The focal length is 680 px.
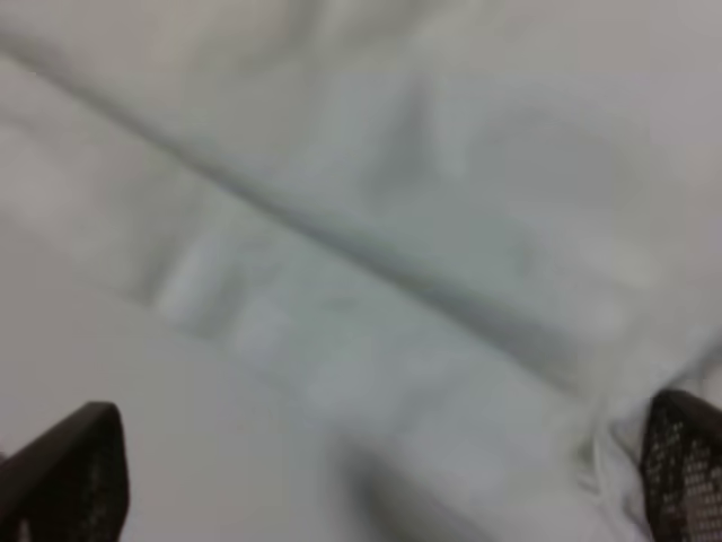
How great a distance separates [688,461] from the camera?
0.104 metres

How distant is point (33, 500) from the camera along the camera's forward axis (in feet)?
0.295

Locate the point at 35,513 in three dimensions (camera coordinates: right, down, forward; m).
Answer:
(-0.043, 0.031, 0.091)

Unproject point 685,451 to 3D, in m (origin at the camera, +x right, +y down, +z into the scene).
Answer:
(0.050, 0.027, 0.104)

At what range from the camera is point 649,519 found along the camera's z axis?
0.389 feet

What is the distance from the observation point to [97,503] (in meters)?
0.108

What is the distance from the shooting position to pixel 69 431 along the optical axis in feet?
0.344

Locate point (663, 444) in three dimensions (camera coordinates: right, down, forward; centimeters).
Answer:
(5.0, 2.7, 11.1)

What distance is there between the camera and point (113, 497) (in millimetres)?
114

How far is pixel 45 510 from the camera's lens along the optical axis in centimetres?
9.3

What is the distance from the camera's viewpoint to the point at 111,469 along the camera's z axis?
4.47 inches

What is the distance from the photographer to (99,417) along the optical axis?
0.110 metres
